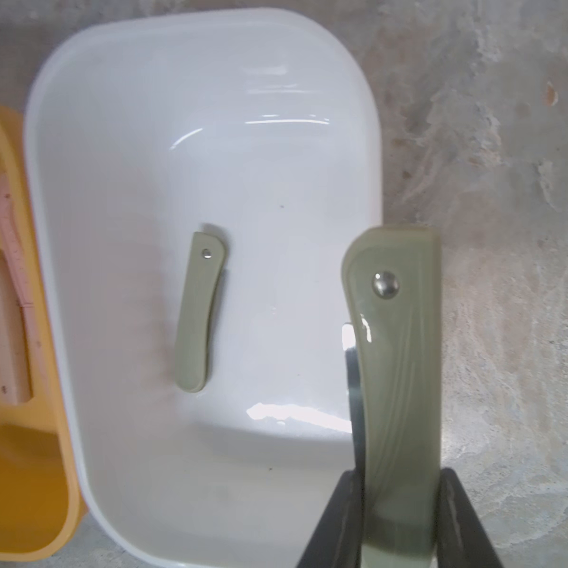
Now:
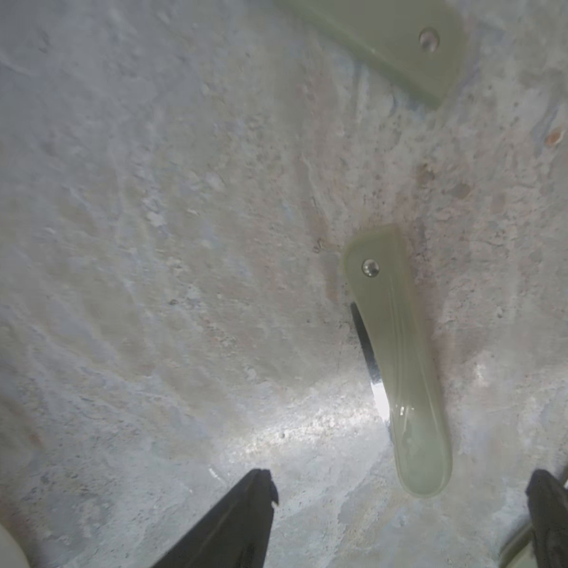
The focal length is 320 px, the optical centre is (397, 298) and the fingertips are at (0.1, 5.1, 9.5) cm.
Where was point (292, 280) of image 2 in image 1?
out of view
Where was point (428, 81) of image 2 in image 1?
out of view
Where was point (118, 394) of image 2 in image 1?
[487, 375]
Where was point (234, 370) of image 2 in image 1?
[561, 392]
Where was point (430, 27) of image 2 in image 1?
out of view
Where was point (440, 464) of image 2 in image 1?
out of view
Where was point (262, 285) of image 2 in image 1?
out of view
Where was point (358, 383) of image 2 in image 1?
out of view
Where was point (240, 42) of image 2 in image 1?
out of view
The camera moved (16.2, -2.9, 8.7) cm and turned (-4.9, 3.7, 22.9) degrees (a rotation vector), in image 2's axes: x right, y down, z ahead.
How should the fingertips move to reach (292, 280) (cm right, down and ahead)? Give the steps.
Match in image 1: out of view, so can't triangulate
Depth ≈ 11.5 cm
Right of the camera = (x - centre x) · depth / focal length = (292 - 397) · 11.5 / 320 = -3.8 cm
Down from the camera = (y - centre y) · depth / focal length = (280 - 298) · 11.5 / 320 = -0.6 cm
From the fingertips = (right, down, depth) - fingertips = (-3.8, -0.6, 11.5) - (0.1, 5.1, 9.5) = (-3.9, -5.7, 2.0) cm
Between the fingers? no
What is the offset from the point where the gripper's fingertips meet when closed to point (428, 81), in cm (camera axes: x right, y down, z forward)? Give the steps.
Match in image 1: out of view, so can't triangulate
Depth ≈ 9.4 cm
Right of the camera ≈ 0.9 cm
Down from the camera ≈ -6.0 cm
From the fingertips = (right, down, depth) - fingertips = (0.9, -6.0, 9.4) - (0.1, 5.1, 9.5) = (0.8, -11.1, -0.1) cm
Between the fingers? no
